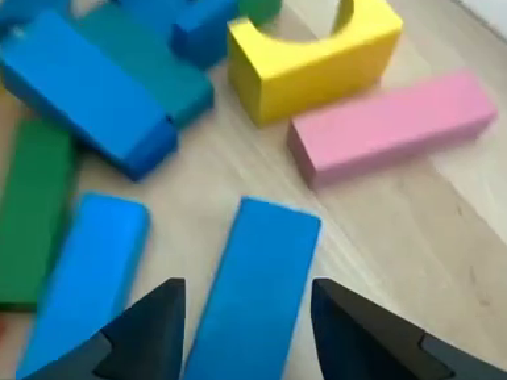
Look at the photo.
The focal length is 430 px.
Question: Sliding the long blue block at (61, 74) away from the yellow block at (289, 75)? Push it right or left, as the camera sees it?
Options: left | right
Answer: left

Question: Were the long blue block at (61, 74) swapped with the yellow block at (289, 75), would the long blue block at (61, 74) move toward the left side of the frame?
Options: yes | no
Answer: no

